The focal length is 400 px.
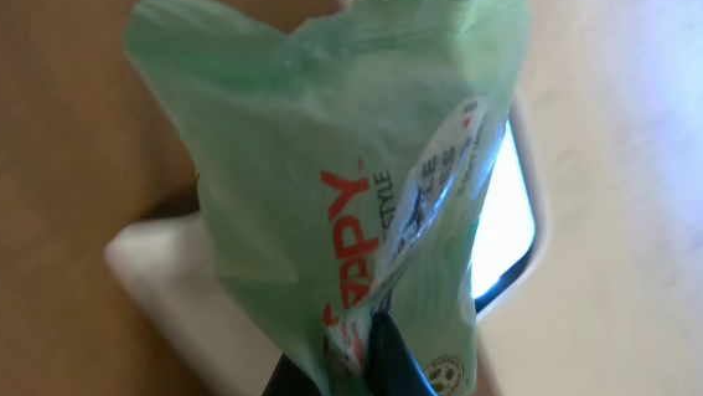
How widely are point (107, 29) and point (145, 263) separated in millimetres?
79

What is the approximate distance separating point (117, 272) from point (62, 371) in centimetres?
3.3

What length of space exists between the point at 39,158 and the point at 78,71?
3.0 centimetres

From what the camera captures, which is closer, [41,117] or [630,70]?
[41,117]

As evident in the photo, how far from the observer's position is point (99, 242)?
0.128m

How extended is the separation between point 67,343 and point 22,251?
0.032m

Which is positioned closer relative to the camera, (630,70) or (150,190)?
(150,190)

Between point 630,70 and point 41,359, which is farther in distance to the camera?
point 630,70

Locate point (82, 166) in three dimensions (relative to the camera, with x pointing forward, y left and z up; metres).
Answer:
(0.124, 0.086, 0.010)

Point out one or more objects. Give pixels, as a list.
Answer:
- white scanner (506, 217)
- green packet (313, 194)

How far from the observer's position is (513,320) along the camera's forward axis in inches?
9.85

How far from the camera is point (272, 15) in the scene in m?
0.177

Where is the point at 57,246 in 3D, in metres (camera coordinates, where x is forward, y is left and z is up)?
(0.119, 0.091, -0.015)

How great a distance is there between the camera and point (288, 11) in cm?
18.3

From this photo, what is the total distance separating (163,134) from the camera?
0.471 ft

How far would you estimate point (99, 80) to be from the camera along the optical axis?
0.128 metres

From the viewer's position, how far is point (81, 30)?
0.123 metres

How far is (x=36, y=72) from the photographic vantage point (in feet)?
0.378
